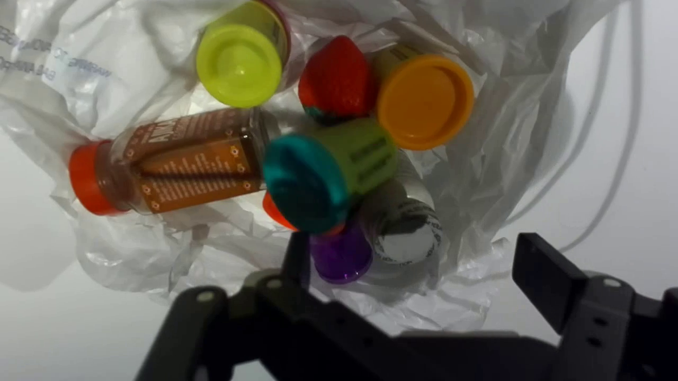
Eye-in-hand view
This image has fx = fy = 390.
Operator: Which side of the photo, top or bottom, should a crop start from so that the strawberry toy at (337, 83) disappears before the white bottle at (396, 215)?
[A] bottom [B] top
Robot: B
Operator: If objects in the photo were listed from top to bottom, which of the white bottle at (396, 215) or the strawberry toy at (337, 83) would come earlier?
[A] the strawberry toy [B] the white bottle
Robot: A
